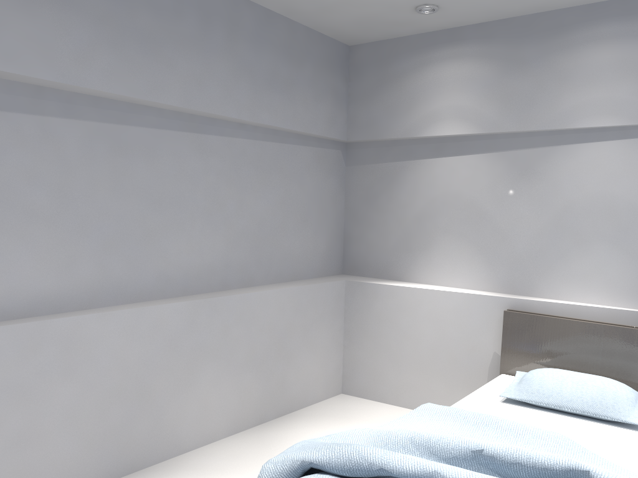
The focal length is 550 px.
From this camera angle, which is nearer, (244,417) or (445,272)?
(244,417)

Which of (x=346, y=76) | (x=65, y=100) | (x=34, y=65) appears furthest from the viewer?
(x=346, y=76)

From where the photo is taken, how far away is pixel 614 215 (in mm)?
3378

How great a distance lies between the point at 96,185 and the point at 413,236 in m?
2.33

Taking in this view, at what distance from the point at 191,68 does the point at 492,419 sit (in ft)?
7.97

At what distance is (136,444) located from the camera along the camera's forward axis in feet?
9.81

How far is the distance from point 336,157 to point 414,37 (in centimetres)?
108

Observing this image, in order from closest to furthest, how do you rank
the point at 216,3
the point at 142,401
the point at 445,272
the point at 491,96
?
the point at 142,401 → the point at 216,3 → the point at 491,96 → the point at 445,272

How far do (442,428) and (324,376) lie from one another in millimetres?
1724

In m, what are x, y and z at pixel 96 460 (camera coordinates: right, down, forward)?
(-1.13, 1.13, 2.82)

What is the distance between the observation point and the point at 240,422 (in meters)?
3.55

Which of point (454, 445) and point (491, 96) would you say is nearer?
point (454, 445)

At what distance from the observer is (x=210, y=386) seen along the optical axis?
11.0 ft

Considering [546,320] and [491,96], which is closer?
[546,320]

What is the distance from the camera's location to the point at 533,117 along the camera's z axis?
359 cm

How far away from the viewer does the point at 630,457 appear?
2.38 metres

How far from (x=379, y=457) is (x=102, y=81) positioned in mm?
2131

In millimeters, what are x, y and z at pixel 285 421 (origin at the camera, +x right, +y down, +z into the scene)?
(-231, 1242, 3752)

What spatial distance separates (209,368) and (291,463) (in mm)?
1401

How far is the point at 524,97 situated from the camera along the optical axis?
3618 mm

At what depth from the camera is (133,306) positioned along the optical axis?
298 cm

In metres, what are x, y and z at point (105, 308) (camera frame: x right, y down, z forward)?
(-1.12, 0.37, 2.91)

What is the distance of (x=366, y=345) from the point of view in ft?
13.8
